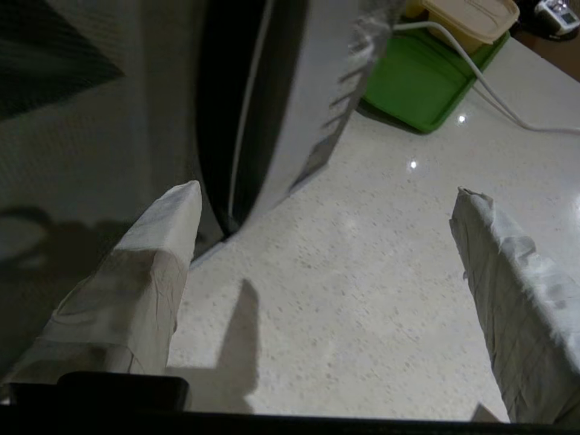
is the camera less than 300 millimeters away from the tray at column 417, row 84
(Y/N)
N
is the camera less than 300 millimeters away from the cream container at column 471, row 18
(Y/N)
N
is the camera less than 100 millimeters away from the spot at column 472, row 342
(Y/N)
N
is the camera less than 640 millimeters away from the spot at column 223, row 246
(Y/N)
Y
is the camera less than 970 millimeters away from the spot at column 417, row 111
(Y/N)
Y
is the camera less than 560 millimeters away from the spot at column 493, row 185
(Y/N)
Y
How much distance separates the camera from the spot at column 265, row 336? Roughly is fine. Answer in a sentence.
The spot at column 265, row 336 lies at roughly 278 millimeters from the camera.
